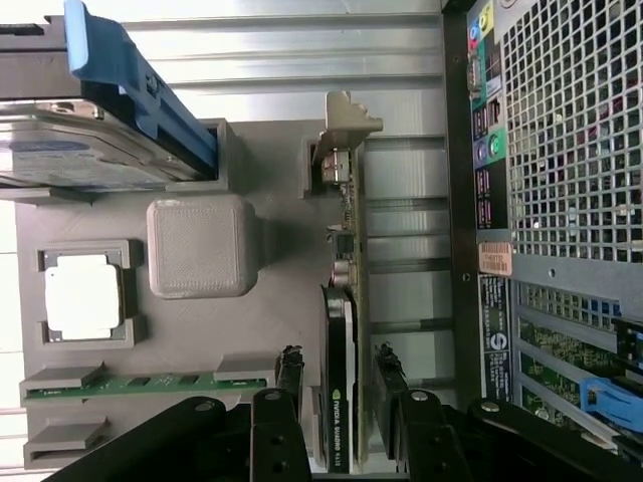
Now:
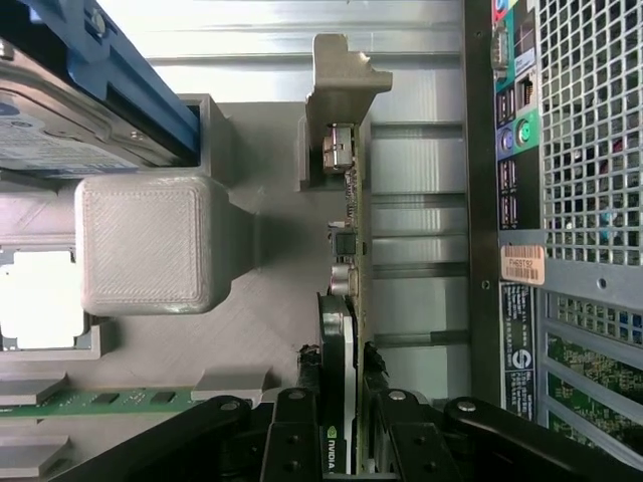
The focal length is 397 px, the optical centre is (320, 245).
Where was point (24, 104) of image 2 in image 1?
[96, 143]
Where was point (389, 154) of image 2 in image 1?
[381, 163]
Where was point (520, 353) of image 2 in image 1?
[497, 337]
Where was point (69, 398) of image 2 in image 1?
[108, 381]
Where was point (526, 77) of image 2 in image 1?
[495, 99]
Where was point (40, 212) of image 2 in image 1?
[78, 221]
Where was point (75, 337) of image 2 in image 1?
[111, 329]
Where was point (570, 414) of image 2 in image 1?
[541, 388]
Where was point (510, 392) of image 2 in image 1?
[489, 370]
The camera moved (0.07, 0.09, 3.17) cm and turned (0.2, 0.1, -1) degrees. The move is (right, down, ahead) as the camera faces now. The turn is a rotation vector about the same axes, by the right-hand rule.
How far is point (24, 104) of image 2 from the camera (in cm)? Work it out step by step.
Same point in image 1: (96, 143)
Lens distortion: small
With the camera's turn undone = (96, 143) rotated by (-0.2, -0.1, 1) degrees = (97, 140)
Disparity in x = 97 - 24 = 73 px
Pixels from centre = 97 - 320 = -223 px
Depth = (focal length × move right - pixels from centre × move ahead) / disparity = (397 × 0.07 - (-223) × 3.17) / 73 = (27.79 - (-706.91)) / 73 = 734.7 / 73 = 10.1 cm
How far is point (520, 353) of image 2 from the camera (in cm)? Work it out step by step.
Same point in image 1: (497, 337)
Lens distortion: small
With the camera's turn undone = (497, 337) rotated by (-0.2, -0.1, 1) degrees = (495, 341)
Disparity in x = 495 - 520 = -25 px
Pixels from centre = 495 - 320 = 175 px
Depth = (focal length × move right - pixels from centre × move ahead) / disparity = (397 × 0.07 - 175 × 3.17) / (-25) = (27.79 - 554.75) / (-25) = -526.96 / (-25) = 21.1 cm
